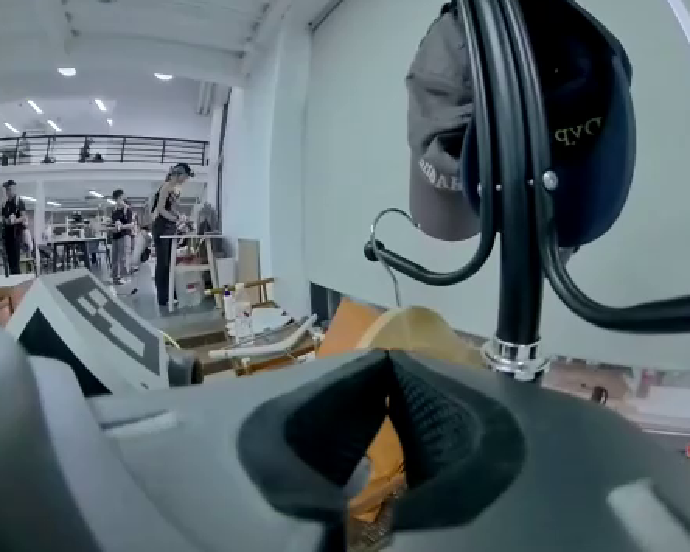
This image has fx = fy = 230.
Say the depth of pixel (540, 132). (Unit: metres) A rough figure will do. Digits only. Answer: 0.09
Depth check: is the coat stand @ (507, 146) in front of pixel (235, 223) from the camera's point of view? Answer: yep
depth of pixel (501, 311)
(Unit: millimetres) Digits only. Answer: 145
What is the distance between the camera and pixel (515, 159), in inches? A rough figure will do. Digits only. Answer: 4
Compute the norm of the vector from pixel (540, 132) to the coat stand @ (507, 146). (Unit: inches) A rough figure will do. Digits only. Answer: 1
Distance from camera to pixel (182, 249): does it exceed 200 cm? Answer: yep
